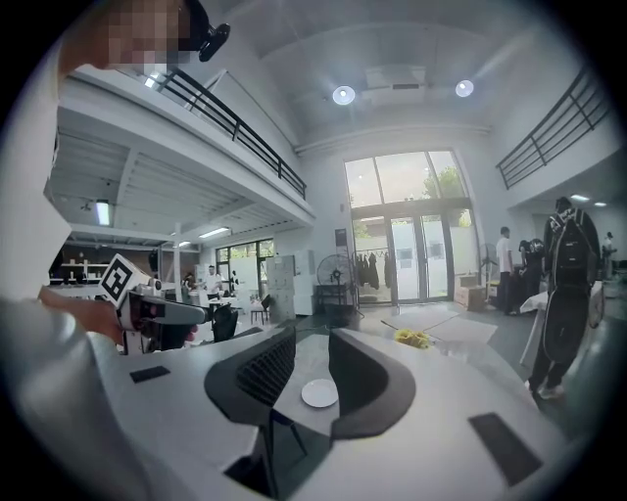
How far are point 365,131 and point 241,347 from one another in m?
5.08

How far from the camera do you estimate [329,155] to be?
416.3 cm

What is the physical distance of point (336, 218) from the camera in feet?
13.00

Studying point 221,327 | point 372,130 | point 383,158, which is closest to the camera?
point 221,327

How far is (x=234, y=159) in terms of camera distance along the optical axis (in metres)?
1.54

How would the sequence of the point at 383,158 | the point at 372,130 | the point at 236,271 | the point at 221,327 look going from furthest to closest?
the point at 236,271 > the point at 383,158 > the point at 372,130 > the point at 221,327

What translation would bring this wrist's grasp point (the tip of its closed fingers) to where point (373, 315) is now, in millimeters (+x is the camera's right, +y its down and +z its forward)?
(1416, 1418, 3072)

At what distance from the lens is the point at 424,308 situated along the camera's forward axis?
9.813 feet

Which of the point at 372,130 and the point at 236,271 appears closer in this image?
the point at 372,130

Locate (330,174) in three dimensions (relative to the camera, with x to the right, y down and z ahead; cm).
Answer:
(49.7, -239.3, 410.0)

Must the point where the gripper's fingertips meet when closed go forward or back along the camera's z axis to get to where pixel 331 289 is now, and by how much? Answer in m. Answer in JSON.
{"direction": "forward", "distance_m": 3.525}

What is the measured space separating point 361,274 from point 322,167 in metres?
3.40

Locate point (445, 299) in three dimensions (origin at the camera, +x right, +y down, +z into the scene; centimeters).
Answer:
(357.3, 126.7, 310.6)

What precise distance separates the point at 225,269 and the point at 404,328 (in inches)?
220.50

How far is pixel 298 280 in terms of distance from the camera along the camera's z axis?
372.1 cm

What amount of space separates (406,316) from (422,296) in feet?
3.69

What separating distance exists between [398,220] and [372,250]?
112.2cm

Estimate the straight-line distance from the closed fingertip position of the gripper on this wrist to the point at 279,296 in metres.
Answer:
3.97

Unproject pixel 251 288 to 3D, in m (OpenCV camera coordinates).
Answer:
(-2.087, 1.151, 4.573)

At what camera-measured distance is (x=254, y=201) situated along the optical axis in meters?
2.22

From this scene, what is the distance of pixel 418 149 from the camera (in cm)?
335.2

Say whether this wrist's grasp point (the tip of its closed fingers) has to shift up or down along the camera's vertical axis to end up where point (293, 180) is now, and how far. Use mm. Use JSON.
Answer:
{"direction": "up", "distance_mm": 2014}

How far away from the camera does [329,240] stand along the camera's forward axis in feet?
12.98

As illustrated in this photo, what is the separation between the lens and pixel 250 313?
3.81 metres

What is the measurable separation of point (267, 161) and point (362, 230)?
2932 millimetres

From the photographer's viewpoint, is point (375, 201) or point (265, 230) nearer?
point (375, 201)

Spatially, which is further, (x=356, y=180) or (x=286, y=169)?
(x=356, y=180)
